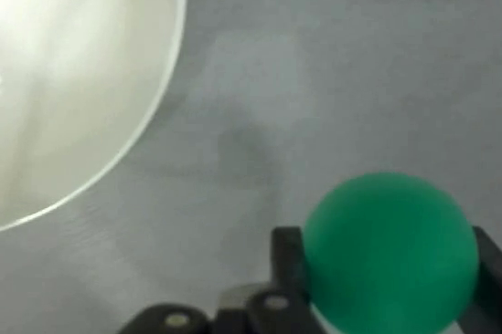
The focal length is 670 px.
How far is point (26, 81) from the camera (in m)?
0.270
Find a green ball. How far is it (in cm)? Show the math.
Pixel: (390, 249)
Edges: (306, 267), (477, 251)
Size in the image = √((477 − 306)² + (267 − 251)²) = 172 px
Real size ≈ 3.7 cm
Depth = focal length × real size / size in the image = 670 × 3.7 / 172 = 14.4 cm
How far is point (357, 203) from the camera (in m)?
0.145
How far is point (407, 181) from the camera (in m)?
0.150
